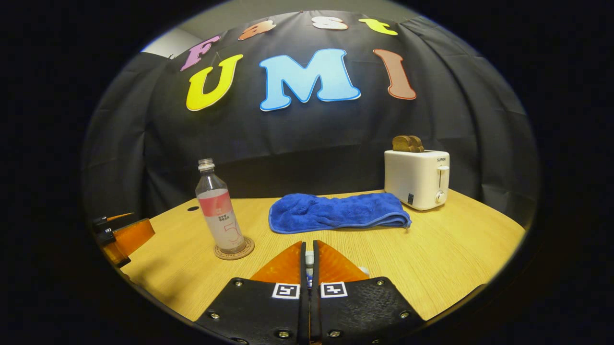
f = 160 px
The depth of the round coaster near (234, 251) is 22.4 centimeters.
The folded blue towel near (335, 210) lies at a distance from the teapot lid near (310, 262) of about 26.2 centimeters.
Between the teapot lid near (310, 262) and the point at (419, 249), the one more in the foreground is the teapot lid near (310, 262).
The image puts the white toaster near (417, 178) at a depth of 30.8 centimeters.
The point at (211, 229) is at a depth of 21.2 centimeters.
